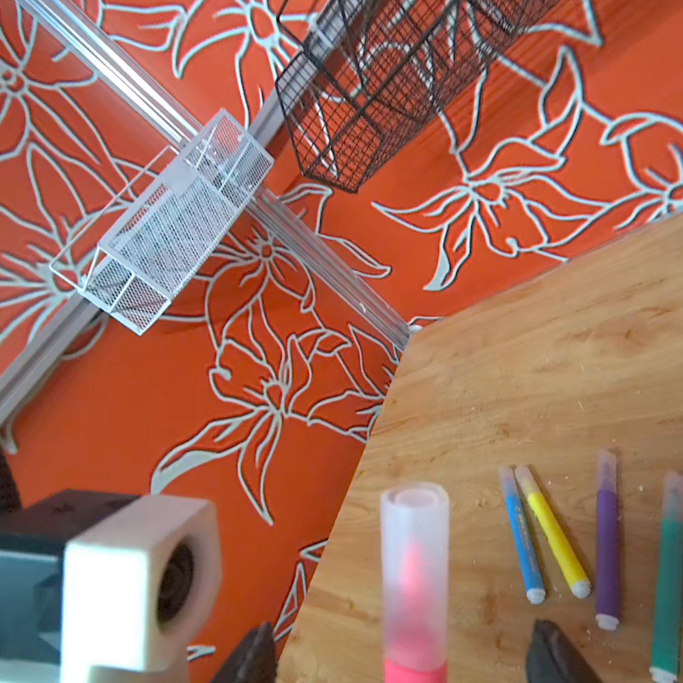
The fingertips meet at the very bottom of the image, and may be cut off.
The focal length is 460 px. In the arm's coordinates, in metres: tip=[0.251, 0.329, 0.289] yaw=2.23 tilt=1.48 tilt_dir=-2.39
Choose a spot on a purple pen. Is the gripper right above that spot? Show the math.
Purple pen: pixel (608, 508)
Going straight down, the gripper lands at: (421, 658)
Offset right in the picture ≈ -0.023 m (measured parallel to the ground, though from here the point appears right of the landing spot)
Offset up in the picture ≈ 0.204 m
Picture right, in the arm's axes = (cos(yaw), sin(yaw)) = (cos(2.23), sin(2.23)) = (-0.612, 0.790)
Picture up, in the arm's axes = (-sin(yaw), cos(yaw)) = (-0.790, -0.612)
Move = offset right × picture right + offset up × picture up = -0.023 × (-0.612, 0.790) + 0.204 × (-0.790, -0.612) = (-0.147, -0.143) m
Goal = tip + move = (0.251, 0.329) + (-0.147, -0.143) = (0.104, 0.186) m
Length of the move = √((-0.147)² + (-0.143)²) = 0.205 m
Lined up (within 0.02 m)? 0.205 ≥ 0.02, so no
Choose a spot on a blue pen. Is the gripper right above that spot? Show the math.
Blue pen: pixel (526, 551)
Going straight down, the gripper lands at: (421, 658)
Offset right in the picture ≈ -0.103 m (measured parallel to the ground, though from here the point appears right of the landing spot)
Offset up in the picture ≈ 0.206 m
Picture right, in the arm's axes = (cos(yaw), sin(yaw)) = (cos(2.23), sin(2.23)) = (-0.612, 0.790)
Picture up, in the arm's axes = (-sin(yaw), cos(yaw)) = (-0.790, -0.612)
Move = offset right × picture right + offset up × picture up = -0.103 × (-0.612, 0.790) + 0.206 × (-0.790, -0.612) = (-0.100, -0.207) m
Goal = tip + move = (0.251, 0.329) + (-0.100, -0.207) = (0.151, 0.122) m
Length of the move = √((-0.100)² + (-0.207)²) = 0.230 m
Lined up (within 0.02 m)? 0.230 ≥ 0.02, so no
